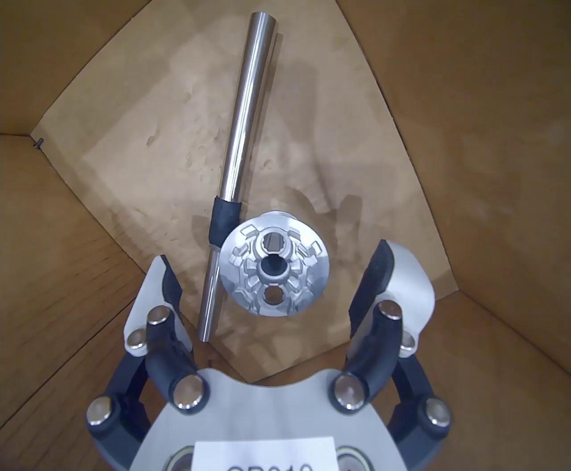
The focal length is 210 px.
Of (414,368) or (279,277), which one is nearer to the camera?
(414,368)

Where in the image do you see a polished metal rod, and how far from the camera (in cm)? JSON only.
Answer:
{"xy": [238, 147], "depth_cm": 13.5}

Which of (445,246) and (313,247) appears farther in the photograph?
(445,246)

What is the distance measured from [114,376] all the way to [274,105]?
0.514 ft

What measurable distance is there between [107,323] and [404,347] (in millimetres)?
163

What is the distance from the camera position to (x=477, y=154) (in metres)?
0.090

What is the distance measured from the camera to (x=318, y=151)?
5.76 inches

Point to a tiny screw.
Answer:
(38, 143)

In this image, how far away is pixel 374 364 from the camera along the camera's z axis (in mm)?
61

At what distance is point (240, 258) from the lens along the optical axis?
112 mm

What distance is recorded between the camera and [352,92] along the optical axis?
13.4cm

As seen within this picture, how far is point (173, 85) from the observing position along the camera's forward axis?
134mm

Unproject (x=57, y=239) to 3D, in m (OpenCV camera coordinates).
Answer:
(-0.141, 0.004, 0.131)

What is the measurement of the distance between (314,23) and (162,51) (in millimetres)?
96

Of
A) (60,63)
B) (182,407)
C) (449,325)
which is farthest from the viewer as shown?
(449,325)

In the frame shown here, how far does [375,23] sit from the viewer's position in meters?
0.101

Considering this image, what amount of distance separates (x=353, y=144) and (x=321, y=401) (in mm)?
142

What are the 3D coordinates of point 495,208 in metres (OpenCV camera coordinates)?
(0.104, -0.012, 0.096)

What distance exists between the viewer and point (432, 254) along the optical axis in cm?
16.8

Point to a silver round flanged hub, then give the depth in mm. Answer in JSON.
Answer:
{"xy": [275, 267], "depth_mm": 114}
